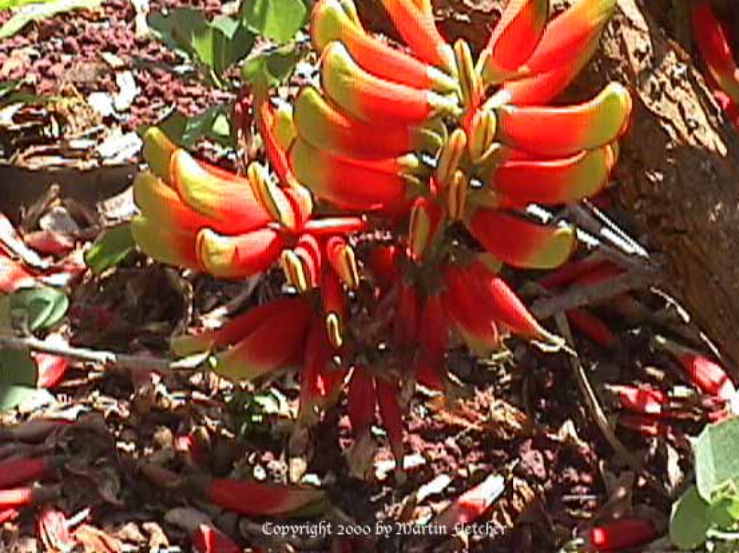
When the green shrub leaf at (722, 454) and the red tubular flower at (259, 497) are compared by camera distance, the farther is the red tubular flower.
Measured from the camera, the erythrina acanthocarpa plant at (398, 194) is 99 centimetres away.
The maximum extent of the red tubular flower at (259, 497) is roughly 6 centimetres.
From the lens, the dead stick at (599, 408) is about 117 centimetres away.
